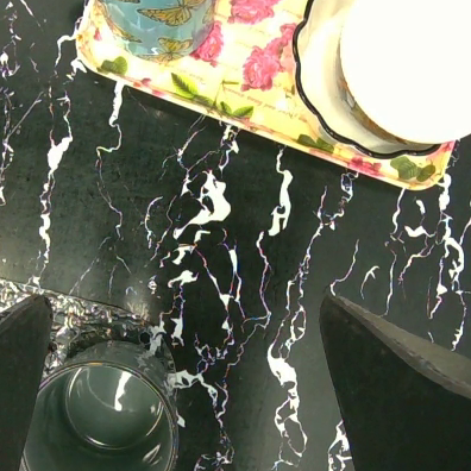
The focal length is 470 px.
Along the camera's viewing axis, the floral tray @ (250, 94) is 14.2 inches out.
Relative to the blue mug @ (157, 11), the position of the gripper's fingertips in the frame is lower.
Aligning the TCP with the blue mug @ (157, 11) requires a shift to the left.
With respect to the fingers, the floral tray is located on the right.
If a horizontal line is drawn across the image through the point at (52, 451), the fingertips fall above it.
